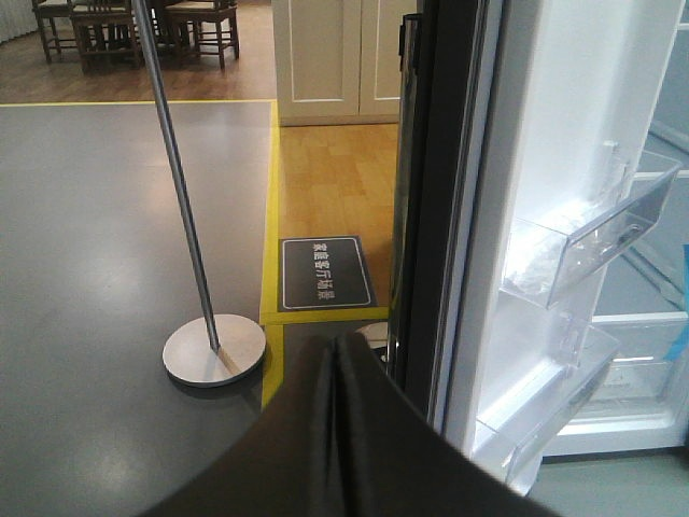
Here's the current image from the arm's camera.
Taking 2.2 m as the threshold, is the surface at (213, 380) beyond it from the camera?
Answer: no
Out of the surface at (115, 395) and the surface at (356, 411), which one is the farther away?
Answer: the surface at (115, 395)
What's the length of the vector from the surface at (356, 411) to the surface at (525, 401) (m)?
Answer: 0.749 m
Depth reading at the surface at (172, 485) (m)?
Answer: 1.137 m
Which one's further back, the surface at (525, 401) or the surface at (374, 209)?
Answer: the surface at (374, 209)
